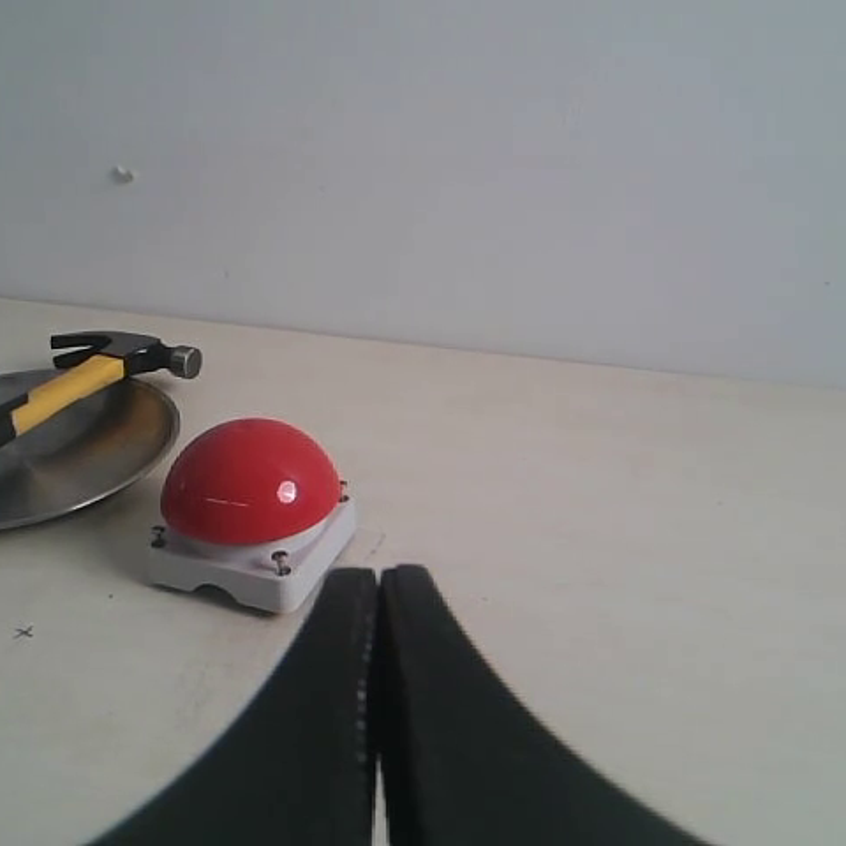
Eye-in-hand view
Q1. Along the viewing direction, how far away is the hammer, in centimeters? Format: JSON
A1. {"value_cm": 60.4}

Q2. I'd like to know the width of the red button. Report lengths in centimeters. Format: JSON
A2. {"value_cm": 8.8}

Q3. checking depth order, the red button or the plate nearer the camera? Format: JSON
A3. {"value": "red button"}

